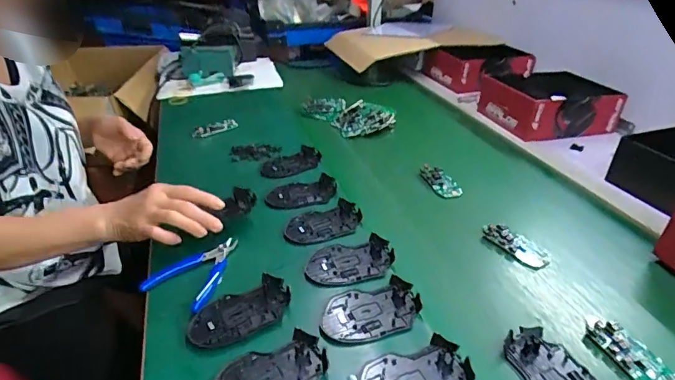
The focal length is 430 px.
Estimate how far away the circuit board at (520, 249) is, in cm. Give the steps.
Edge pixels: (485, 225), (546, 266)
Actual size ≈ 10.3 cm
Size in pixels = sqrt((546 - 485)^2 + (266 - 225)^2) = 73 px
Distance = focal length * actual size / size in pixels = 430 * 10.3 / 73 = 60.7 cm
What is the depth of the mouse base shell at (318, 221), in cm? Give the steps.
Edge pixels: (286, 239), (360, 209)
Actual size ≈ 11.7 cm
Size in pixels = sqrt((360 - 286)^2 + (239 - 209)^2) = 80 px
Distance = focal length * actual size / size in pixels = 430 * 11.7 / 80 = 62.9 cm
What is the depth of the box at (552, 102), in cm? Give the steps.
Edge pixels: (476, 110), (626, 102)
Actual size ≈ 34.3 cm
Size in pixels = sqrt((626 - 476)^2 + (110 - 102)^2) = 150 px
Distance = focal length * actual size / size in pixels = 430 * 34.3 / 150 = 98.3 cm
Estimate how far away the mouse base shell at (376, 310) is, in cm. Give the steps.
Edge pixels: (320, 331), (420, 296)
Actual size ≈ 12.0 cm
Size in pixels = sqrt((420 - 320)^2 + (331 - 296)^2) = 106 px
Distance = focal length * actual size / size in pixels = 430 * 12.0 / 106 = 48.7 cm
